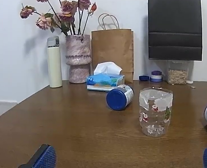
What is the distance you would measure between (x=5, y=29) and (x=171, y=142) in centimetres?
112.6

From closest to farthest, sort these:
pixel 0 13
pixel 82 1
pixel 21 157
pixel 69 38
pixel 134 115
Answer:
1. pixel 21 157
2. pixel 134 115
3. pixel 82 1
4. pixel 69 38
5. pixel 0 13

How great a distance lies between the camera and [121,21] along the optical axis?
856 millimetres

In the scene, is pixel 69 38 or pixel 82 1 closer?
pixel 82 1

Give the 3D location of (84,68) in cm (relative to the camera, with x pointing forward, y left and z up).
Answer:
(85.0, 9.4, 7.6)

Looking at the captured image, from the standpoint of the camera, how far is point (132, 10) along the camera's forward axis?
0.833m

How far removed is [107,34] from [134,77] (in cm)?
26.8

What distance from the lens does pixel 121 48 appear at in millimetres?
827

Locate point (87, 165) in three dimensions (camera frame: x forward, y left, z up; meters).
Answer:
(0.269, 0.031, -0.136)

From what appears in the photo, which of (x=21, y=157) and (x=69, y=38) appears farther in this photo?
(x=69, y=38)

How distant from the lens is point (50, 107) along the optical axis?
0.548 m

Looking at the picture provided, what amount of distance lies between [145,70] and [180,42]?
0.252 metres

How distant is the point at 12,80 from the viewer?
3.422 feet

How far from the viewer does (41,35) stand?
3.100 ft

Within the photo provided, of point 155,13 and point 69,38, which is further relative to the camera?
point 69,38

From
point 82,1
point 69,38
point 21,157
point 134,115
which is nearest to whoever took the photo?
point 21,157

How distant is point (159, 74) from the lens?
0.846 metres

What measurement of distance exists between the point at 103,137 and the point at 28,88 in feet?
2.731

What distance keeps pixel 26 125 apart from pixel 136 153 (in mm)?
290

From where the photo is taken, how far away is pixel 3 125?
0.417 m

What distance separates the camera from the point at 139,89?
0.721 m

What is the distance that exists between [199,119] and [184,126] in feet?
0.218

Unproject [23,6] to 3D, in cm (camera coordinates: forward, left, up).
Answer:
(91.6, 50.2, 47.6)
